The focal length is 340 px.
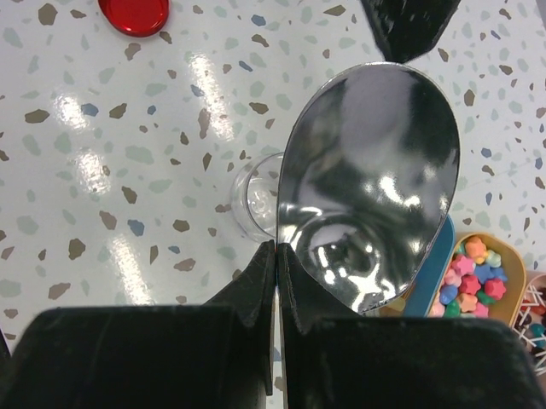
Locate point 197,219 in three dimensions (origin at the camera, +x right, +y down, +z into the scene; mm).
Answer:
(-83, 10, 337)

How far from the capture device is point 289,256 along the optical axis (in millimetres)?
121

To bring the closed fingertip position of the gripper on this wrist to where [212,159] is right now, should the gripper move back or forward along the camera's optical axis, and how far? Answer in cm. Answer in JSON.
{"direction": "forward", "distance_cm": 19.3}

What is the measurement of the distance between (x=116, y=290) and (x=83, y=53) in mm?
231

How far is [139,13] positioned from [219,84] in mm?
102

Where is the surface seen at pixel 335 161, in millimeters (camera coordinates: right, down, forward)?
(20, -18, 123)

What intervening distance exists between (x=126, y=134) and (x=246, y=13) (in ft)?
0.590

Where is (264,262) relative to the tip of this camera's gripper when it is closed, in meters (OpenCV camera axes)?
(-0.004, 0.000, -0.034)

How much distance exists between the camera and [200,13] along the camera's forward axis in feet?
1.133

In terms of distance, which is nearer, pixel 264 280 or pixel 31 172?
pixel 264 280

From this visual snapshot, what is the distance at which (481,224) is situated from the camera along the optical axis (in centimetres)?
40.9

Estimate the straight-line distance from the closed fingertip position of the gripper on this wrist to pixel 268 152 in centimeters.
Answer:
22.1

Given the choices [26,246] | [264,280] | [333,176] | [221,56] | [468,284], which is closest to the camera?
[264,280]

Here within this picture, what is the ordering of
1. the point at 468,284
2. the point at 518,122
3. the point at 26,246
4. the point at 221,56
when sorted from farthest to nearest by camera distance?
the point at 518,122
the point at 468,284
the point at 221,56
the point at 26,246

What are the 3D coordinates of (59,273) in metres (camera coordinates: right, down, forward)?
(-0.205, 0.059, 0.308)

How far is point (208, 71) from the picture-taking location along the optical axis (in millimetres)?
345

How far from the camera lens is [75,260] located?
312 mm

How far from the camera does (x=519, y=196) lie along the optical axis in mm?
422

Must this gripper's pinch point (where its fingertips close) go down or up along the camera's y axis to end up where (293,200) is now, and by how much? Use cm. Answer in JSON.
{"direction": "up", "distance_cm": 2.1}

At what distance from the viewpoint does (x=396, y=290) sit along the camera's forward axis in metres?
0.142

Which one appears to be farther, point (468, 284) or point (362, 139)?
point (468, 284)

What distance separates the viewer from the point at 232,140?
1.141 ft

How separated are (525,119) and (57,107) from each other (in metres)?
0.541

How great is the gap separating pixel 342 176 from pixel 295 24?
30.7 cm

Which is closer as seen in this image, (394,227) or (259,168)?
(394,227)

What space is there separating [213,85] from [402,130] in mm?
275

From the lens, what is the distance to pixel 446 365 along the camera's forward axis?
0.031 metres
